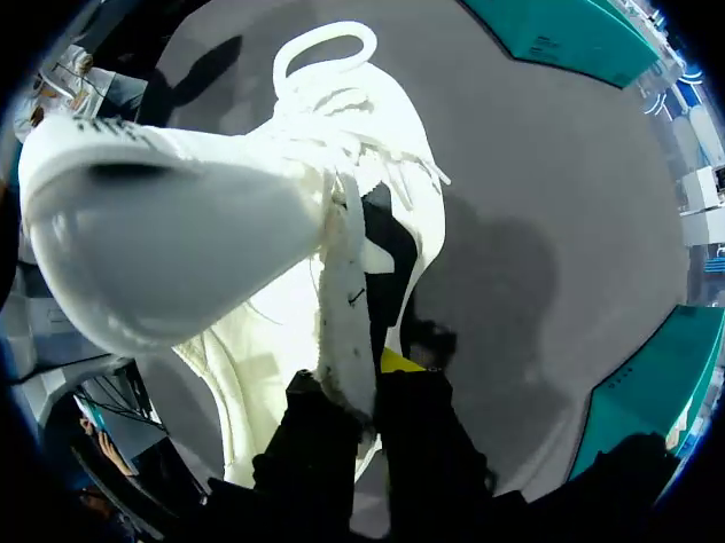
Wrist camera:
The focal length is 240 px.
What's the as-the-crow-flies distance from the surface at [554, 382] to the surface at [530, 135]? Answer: Approximately 9.7 inches.
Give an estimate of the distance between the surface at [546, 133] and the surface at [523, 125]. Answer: Approximately 1.2 inches.
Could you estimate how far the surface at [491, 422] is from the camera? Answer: Approximately 6.9 inches.
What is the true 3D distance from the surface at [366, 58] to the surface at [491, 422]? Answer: Approximately 15.4 inches.
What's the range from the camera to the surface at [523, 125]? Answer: Approximately 6.6 inches.
